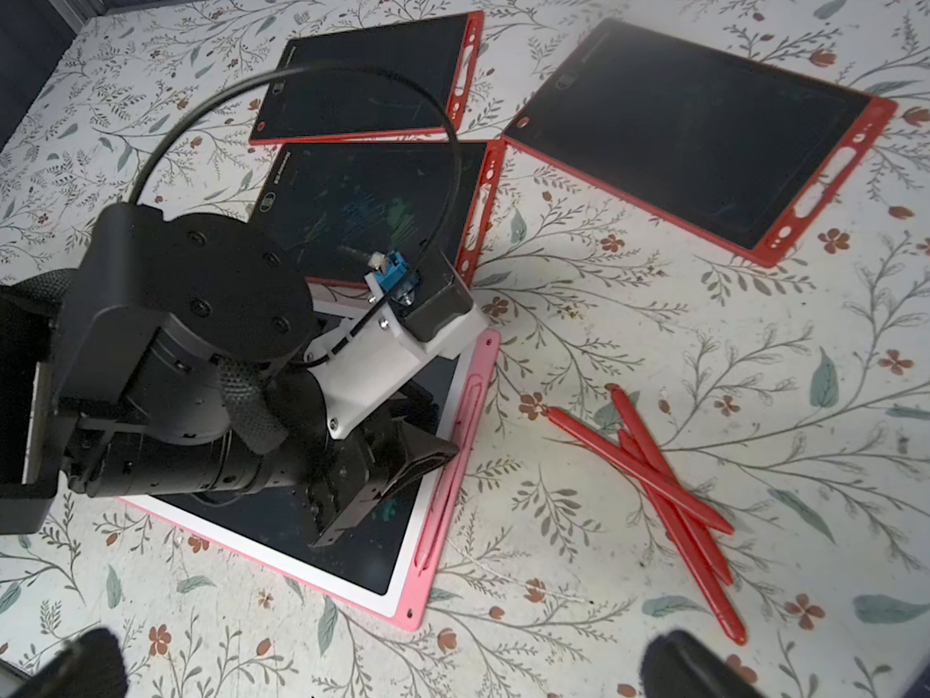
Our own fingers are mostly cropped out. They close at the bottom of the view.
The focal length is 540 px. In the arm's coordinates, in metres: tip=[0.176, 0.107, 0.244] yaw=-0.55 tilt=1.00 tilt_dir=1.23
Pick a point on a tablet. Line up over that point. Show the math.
Tablet: at (417, 589)
Going straight down, the gripper lands at: (526, 673)
Offset right in the picture ≈ -0.060 m
Offset up in the picture ≈ 0.041 m
Picture right, in the arm's axes = (cos(yaw), sin(yaw)) = (cos(-0.55), sin(-0.55)) = (0.853, -0.523)
Picture up, in the arm's axes = (-sin(yaw), cos(yaw)) = (0.523, 0.853)
Move = offset right × picture right + offset up × picture up = -0.060 × (0.853, -0.523) + 0.041 × (0.523, 0.853) = (-0.030, 0.066) m
Goal = tip + move = (0.176, 0.107) + (-0.030, 0.066) = (0.146, 0.173) m
Distance to move = √((-0.030)² + 0.066²) = 0.072 m
Already lined up (within 0.02 m)? 0.072 ≥ 0.02, so no
